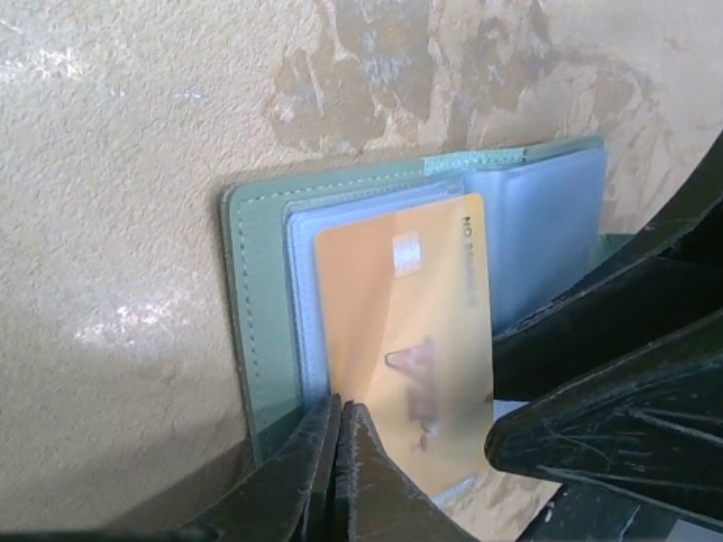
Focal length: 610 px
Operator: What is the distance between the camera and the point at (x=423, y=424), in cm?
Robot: 16.4 centimetres.
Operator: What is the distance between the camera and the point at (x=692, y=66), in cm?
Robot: 32.4 centimetres.
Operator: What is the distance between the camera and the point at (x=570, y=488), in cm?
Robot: 26.9 centimetres.
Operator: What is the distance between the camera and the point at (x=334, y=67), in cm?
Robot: 14.6 centimetres.
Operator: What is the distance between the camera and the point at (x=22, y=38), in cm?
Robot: 9.9 centimetres.
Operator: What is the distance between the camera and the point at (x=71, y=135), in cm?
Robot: 10.5 centimetres.
